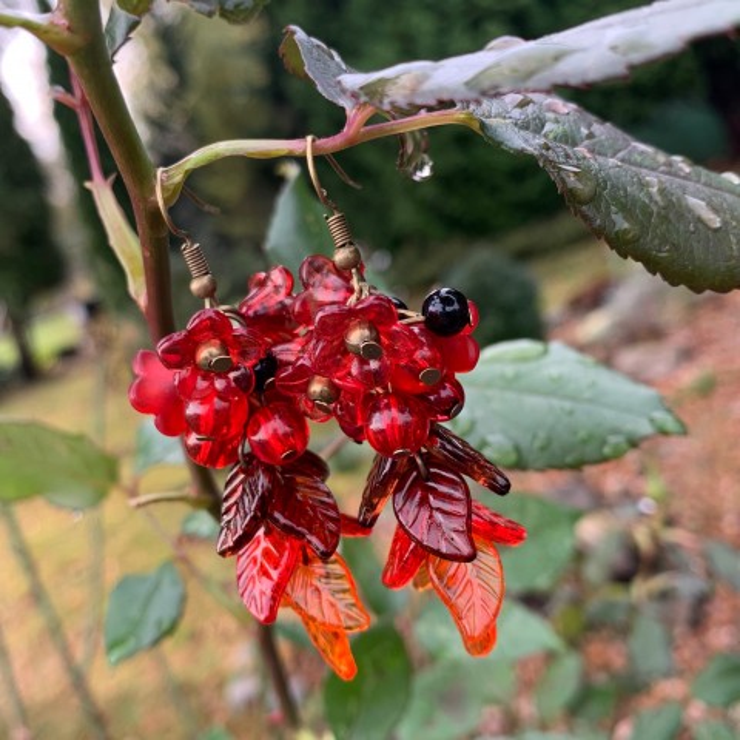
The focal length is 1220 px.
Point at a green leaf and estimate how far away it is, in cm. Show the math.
Pixel: (555, 407)
Opposite edges: (467, 398), (682, 424)
Apparent size = √((682 - 467)² + (424 - 398)²) = 217 px
Actual size ≈ 3.5 cm
Depth = focal length · actual size / apparent size = 1220 · 3.5 / 217 = 19.7 cm
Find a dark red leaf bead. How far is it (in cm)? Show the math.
Pixel: (437, 511)
Opposite edges: (412, 466), (464, 561)
Apparent size = √((464 - 412)² + (561 - 466)²) = 108 px
Actual size ≈ 1.2 cm
Depth = focal length · actual size / apparent size = 1220 · 1.2 / 108 = 13.6 cm
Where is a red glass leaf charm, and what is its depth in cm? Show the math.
Pixel: (472, 595)
Opposite edges: (475, 538), (481, 654)
Apparent size = √((481 - 475)² + (654 - 538)²) = 116 px
Actual size ≈ 1.4 cm
Depth = focal length · actual size / apparent size = 1220 · 1.4 / 116 = 14.7 cm
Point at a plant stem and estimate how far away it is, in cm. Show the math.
Pixel: (299, 147)
Opposite edges: (161, 174), (472, 116)
Apparent size = √((472 - 161)² + (174 - 116)²) = 316 px
Actual size ≈ 3.5 cm
Depth = focal length · actual size / apparent size = 1220 · 3.5 / 316 = 13.5 cm
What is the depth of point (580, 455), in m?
0.194
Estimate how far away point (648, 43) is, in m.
0.112
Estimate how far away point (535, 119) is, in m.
0.136
